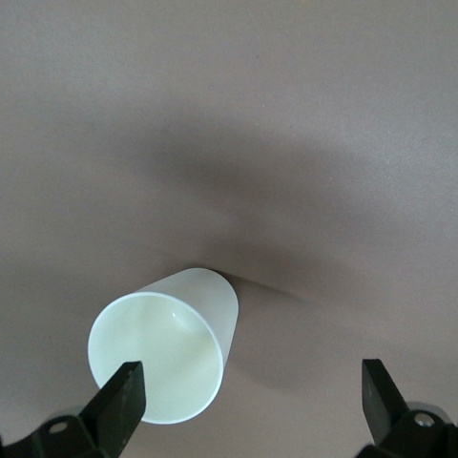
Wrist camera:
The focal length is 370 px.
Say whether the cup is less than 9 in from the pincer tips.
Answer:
Yes.
